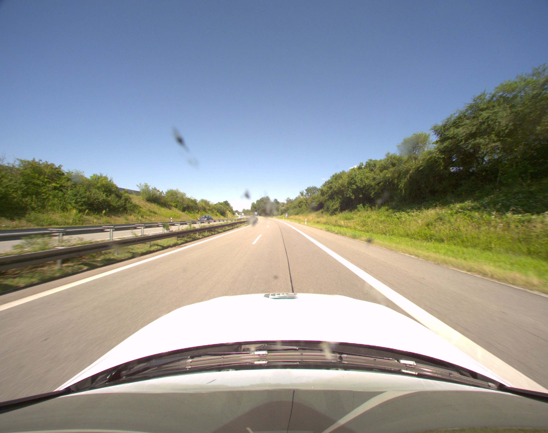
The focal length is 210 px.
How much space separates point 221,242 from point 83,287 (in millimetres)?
7881

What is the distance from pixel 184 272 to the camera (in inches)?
229

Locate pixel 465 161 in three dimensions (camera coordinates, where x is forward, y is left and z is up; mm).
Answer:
(16112, -14765, 4158)

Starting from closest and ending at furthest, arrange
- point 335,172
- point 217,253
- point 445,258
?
point 445,258
point 217,253
point 335,172

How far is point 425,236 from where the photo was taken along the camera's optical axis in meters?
12.6

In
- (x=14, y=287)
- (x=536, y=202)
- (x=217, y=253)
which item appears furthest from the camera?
(x=536, y=202)

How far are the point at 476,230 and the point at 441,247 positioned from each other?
1684 millimetres

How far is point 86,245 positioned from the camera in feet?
20.8

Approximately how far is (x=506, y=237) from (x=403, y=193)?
36.0 feet

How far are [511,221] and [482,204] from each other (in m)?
3.22

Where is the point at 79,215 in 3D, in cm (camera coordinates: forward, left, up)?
(2428, 2344, 1)

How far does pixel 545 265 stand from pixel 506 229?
2.88 m

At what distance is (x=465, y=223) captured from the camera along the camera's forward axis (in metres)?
10.6

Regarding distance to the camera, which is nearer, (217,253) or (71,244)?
(71,244)

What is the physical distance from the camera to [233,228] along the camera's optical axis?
2697 cm

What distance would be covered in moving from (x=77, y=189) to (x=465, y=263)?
34930 mm

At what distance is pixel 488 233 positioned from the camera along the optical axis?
9.29 meters

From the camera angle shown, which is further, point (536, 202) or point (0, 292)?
point (536, 202)

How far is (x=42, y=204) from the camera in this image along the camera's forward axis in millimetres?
21647

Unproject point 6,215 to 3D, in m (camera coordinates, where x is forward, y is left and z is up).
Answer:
(17.79, 23.54, -0.04)

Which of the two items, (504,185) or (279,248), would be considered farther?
(504,185)

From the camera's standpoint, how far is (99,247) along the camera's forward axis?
6725 millimetres

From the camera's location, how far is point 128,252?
8571 millimetres
